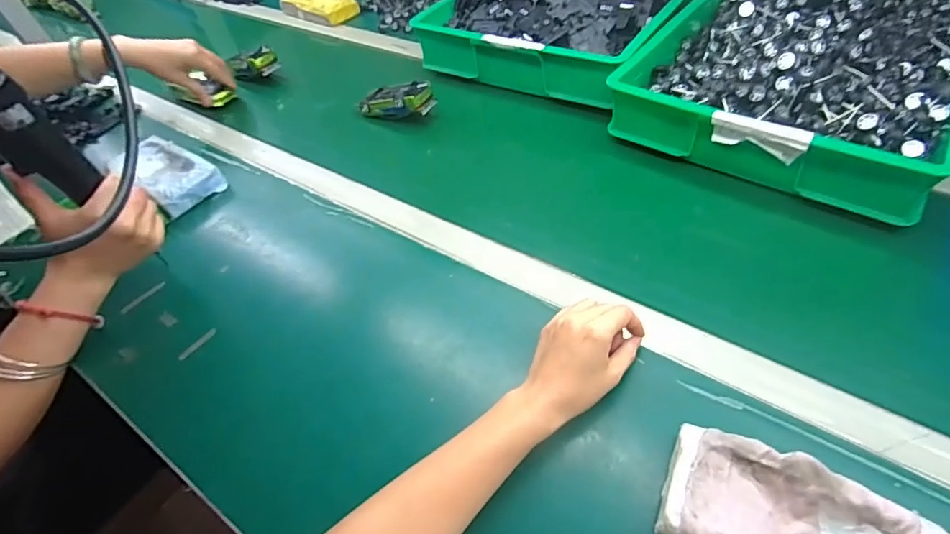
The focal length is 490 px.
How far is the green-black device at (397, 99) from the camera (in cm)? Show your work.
Edge pixels: (359, 110), (434, 96)
True size ≈ 11.5 cm
Size in pixels = √((434 - 359)² + (110 - 96)²) = 76 px
Distance from the camera = focal length × true size / size in pixels = 490 × 11.5 / 76 = 74.1 cm
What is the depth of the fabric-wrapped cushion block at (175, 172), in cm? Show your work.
Edge pixels: (108, 163), (228, 186)
True size ≈ 16.7 cm
Size in pixels = √((228 - 108)² + (186 - 163)²) = 122 px
Distance from the camera = focal length × true size / size in pixels = 490 × 16.7 / 122 = 67.1 cm
